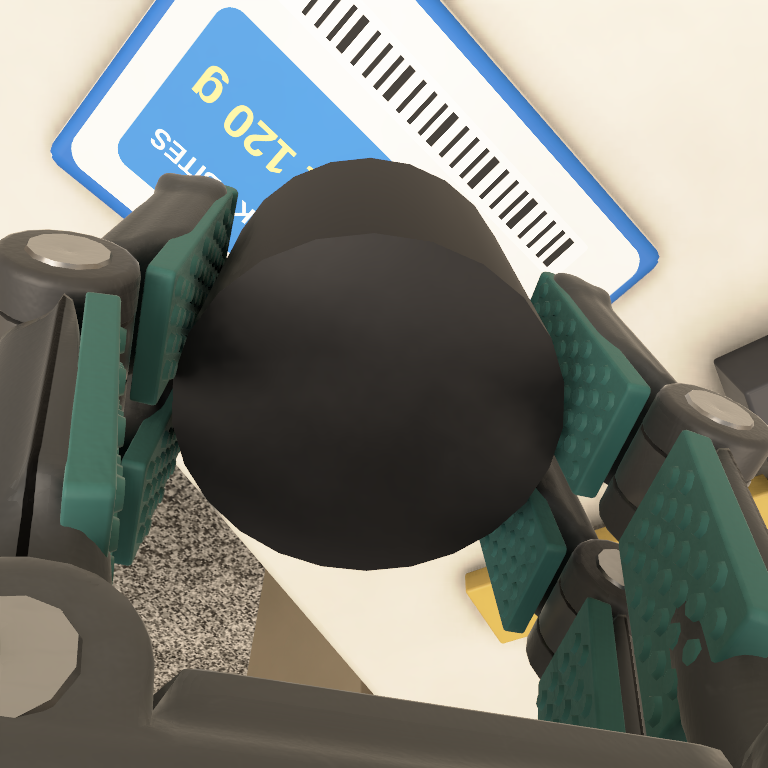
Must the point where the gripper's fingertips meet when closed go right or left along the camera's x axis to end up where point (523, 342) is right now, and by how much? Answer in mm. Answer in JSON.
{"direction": "right", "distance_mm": 24}

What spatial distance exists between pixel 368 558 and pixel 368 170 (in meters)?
0.069

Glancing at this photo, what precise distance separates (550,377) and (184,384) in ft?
0.177

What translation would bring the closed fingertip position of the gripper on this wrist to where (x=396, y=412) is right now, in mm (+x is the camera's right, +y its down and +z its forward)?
(6, 4, -26)

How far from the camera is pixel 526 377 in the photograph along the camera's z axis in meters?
0.103

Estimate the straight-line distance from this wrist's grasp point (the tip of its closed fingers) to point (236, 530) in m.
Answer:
0.286

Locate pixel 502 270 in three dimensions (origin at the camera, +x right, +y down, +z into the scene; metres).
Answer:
(0.017, -0.017, 0.104)

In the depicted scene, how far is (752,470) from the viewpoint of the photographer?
0.300 ft

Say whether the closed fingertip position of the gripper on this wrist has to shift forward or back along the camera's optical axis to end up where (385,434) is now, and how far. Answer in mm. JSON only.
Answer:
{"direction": "back", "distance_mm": 24}

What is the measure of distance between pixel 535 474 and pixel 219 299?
56mm

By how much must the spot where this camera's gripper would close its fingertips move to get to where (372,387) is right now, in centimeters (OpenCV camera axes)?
(0.2, 0.0, -2.8)

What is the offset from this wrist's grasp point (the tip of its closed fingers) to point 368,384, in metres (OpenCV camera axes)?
(0.002, 0.000, -0.028)

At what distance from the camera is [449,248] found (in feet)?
0.313

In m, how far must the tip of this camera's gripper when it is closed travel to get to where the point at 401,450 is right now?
0.025

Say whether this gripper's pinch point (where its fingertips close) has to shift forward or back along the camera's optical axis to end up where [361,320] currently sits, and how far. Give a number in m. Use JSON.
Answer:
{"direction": "back", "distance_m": 0.033}

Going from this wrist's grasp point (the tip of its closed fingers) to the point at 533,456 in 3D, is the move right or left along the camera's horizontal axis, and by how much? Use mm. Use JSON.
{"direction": "right", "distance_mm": 27}

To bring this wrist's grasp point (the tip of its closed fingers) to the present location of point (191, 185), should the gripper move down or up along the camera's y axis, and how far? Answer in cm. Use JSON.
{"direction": "up", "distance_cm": 3.3}

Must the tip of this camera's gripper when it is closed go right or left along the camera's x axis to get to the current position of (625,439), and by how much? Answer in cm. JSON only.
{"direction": "right", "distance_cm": 3.9}

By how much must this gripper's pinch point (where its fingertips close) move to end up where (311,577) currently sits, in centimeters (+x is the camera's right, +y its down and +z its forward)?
(-3.8, 11.2, 27.9)

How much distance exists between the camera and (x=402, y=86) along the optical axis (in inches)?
10.62
